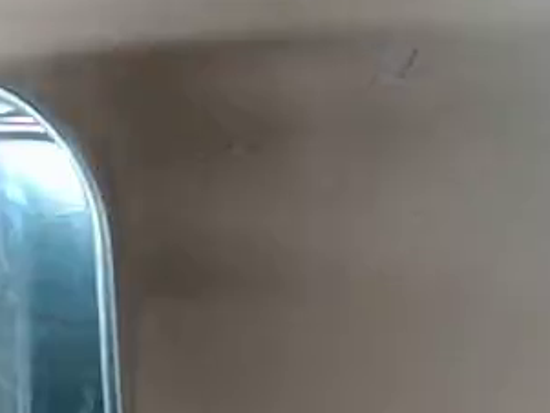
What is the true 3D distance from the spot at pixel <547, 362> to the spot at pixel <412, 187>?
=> Roughly 100 mm in a straight line.
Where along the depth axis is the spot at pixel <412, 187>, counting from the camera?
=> The depth is 312 mm.
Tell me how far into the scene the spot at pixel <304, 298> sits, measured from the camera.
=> Close to 339 mm.
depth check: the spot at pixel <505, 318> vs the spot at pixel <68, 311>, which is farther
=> Looks like the spot at pixel <505, 318>.
